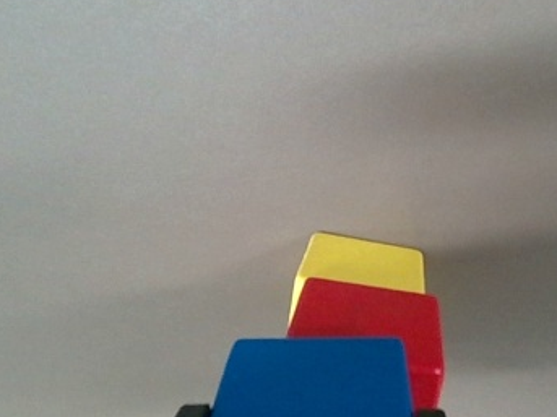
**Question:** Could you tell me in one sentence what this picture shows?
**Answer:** Blue, red and yellow blocks are lined up close together against a plain greyish surface, with the blue one nearest the camera at the bottom edge.

**Question:** I want to know how far the red cube seen at x=375, y=309 is from the yellow cube seen at x=358, y=262. I need it in inches.
**Answer:** 1.5

**Question:** Give me the range from the camera to the yellow cube seen at x=358, y=262. I need it in inches.
**Answer:** 9.7

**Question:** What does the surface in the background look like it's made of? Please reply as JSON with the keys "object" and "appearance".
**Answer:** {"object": "background surface", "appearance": "smooth, plain greyish material, exact type unclear"}

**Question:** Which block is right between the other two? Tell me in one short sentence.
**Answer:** The red block is between the blue block and the yellow block.

**Question:** Seen from the camera, which is farther off, the red cube seen at x=375, y=309 or the spot at x=44, y=81?
**Answer:** spot at x=44, y=81

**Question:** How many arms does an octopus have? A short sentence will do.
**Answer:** An octopus has eight arms.

